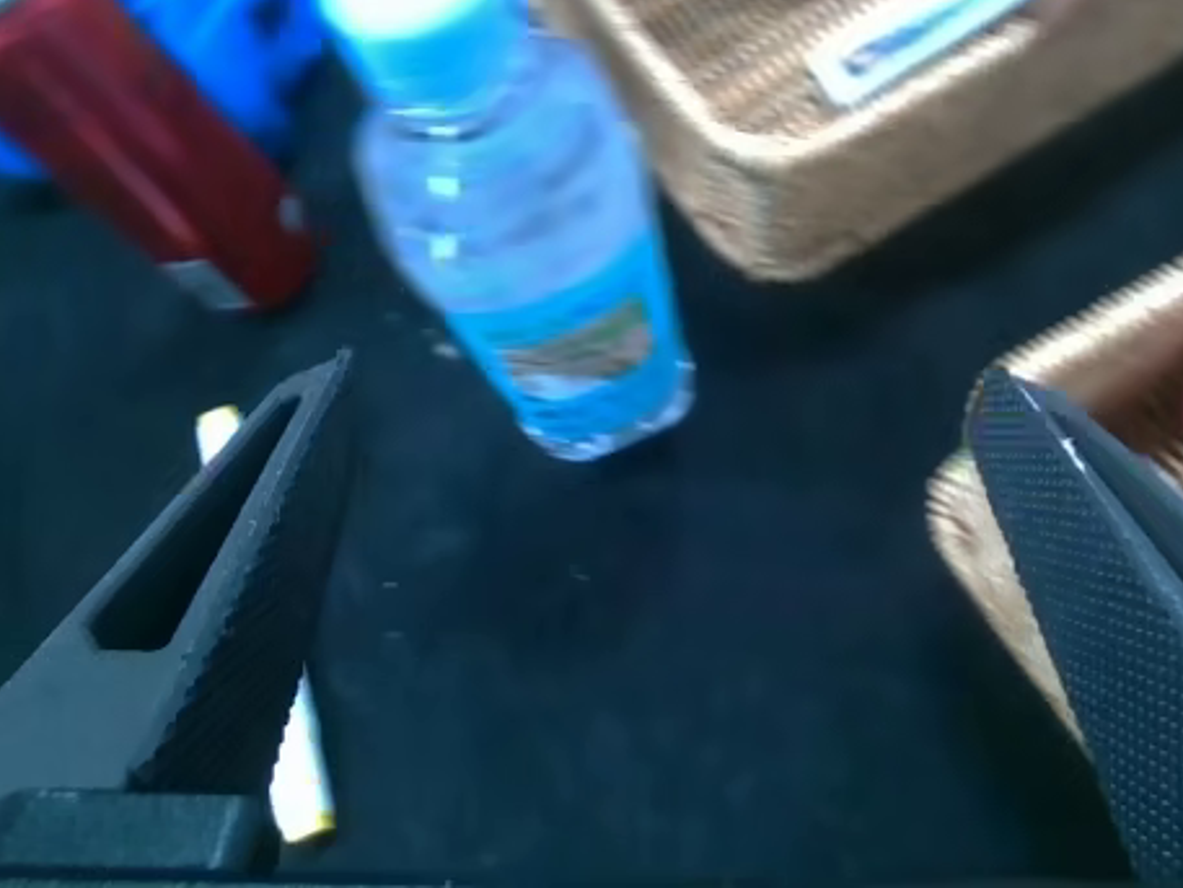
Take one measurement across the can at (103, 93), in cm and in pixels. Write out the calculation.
Real span ~ 4.9 cm
Edges: (47, 164), (149, 37)
Apparent span = sqrt((149 - 47)**2 + (164 - 37)**2) = 163 px
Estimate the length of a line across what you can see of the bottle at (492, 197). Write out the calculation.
Real span ~ 5.9 cm
Edges: (378, 236), (638, 149)
Apparent span = sqrt((638 - 378)**2 + (236 - 149)**2) = 274 px
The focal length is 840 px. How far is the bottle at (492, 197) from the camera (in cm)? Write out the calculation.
Depth = focal length * real span / apparent span = 840 * 5.9 / 274 = 18.1 cm
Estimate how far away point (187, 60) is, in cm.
33.6
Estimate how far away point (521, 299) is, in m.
0.188
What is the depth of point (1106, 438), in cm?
10.2
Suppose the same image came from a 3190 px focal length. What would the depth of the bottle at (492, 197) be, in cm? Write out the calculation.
Depth = focal length * real span / apparent span = 3190 * 5.9 / 274 = 68.7 cm
